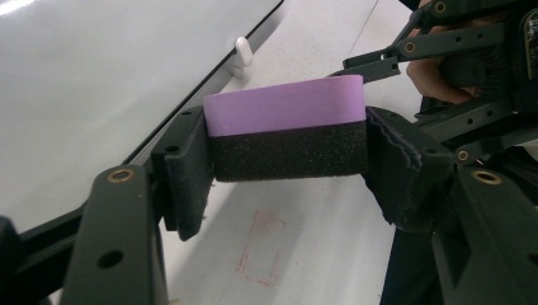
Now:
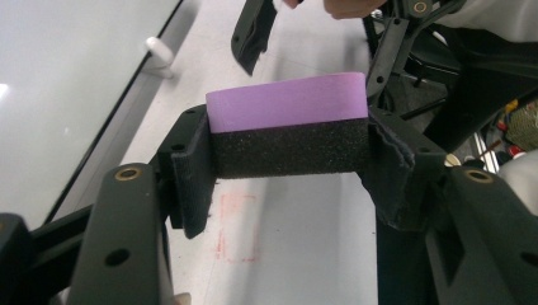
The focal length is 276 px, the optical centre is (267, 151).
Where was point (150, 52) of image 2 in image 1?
[235, 50]
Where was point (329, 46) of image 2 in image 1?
[386, 100]
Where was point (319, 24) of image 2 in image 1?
hidden
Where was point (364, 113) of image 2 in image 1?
moved
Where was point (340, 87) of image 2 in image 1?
moved
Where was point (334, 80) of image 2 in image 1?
moved
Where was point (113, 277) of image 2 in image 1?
on the gripper
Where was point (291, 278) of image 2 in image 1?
out of view
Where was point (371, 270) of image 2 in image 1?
out of view
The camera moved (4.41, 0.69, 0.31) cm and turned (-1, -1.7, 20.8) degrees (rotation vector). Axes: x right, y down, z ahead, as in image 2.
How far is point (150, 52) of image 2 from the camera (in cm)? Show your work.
Match in image 1: (235, 50)
Lens distortion: small
Corrected for the turn = (235, 50) rotated by (1, 1.7, -20.8) degrees = (208, 62)
Parallax in x = 208 - 150 = 58 px
Pixels from centre = 208 - 267 = -59 px
Depth = (focal length × move right - pixels from centre × move ahead) / parallax = (276 × 4.41 - (-59) × 0.31) / 58 = (1217.16 - (-18.29)) / 58 = 1235.45 / 58 = 21.3 cm
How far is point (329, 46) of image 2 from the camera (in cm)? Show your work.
Match in image 1: (386, 100)
Lens distortion: small
Corrected for the turn = (386, 100) rotated by (1, 1.7, -20.8) degrees = (369, 53)
Parallax in x = 369 - 329 = 40 px
Pixels from centre = 369 - 267 = 102 px
Depth = (focal length × move right - pixels from centre × move ahead) / parallax = (276 × 4.41 - 102 × 0.31) / 40 = (1217.16 - 31.62) / 40 = 1185.54 / 40 = 29.6 cm
